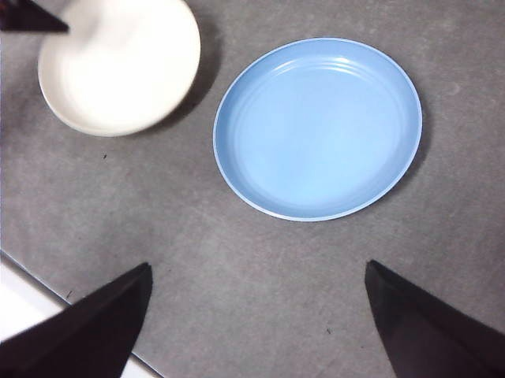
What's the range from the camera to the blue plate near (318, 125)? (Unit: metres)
about 0.366 m
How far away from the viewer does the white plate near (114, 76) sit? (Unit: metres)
about 0.454 m
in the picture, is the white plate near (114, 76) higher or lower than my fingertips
higher
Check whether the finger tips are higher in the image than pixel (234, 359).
yes
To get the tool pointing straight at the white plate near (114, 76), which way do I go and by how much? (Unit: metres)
left 0.183 m; up 0.040 m
